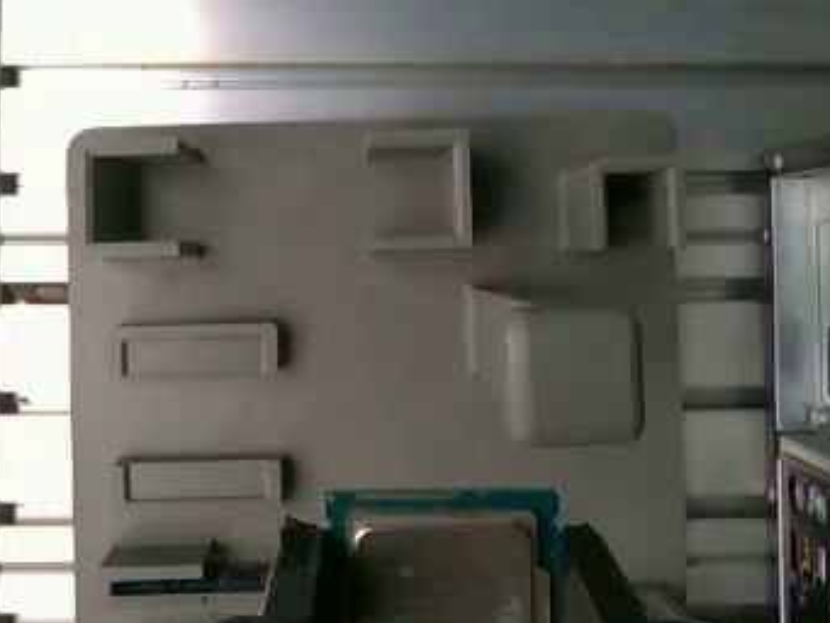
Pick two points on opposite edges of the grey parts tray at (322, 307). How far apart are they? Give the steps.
Actual span: about 21.4 cm
Edge pixels: (74, 390), (675, 373)
Span in the image = sqrt((675 - 74)^2 + (390 - 373)^2) = 601 px
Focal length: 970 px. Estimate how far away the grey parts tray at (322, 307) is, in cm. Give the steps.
Distance = focal length * actual span / span in the image = 970 * 21.4 / 601 = 34.5 cm
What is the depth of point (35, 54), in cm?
35.3
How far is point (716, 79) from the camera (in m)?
0.353
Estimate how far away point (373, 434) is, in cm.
34.1
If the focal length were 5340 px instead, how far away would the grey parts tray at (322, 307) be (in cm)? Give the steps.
Distance = focal length * actual span / span in the image = 5340 * 21.4 / 601 = 190.1 cm
